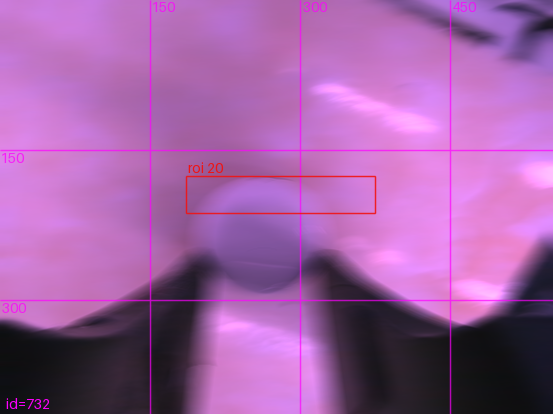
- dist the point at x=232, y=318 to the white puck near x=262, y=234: 0.056 m.
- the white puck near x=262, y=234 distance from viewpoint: 0.129 m.
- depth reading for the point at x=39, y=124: 0.136 m.
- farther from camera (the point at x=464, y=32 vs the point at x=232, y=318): The point at x=232, y=318.
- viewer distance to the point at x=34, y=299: 0.161 m.
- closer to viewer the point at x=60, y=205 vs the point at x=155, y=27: The point at x=155, y=27.
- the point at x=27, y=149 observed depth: 0.139 m.
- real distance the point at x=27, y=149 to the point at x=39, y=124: 0.012 m.
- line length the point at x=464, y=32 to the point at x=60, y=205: 0.178 m.
